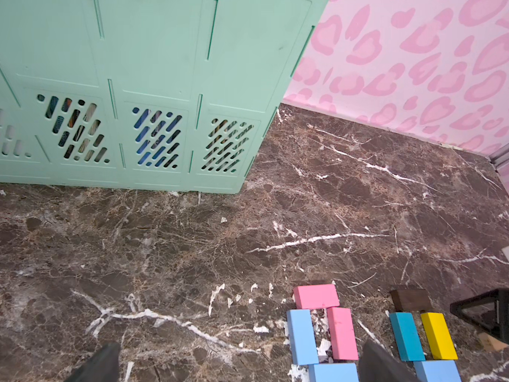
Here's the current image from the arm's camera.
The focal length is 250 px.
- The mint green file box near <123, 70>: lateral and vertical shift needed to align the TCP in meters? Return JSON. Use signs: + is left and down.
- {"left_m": 0.10, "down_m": -0.10}
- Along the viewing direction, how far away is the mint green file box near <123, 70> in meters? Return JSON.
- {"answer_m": 0.21}
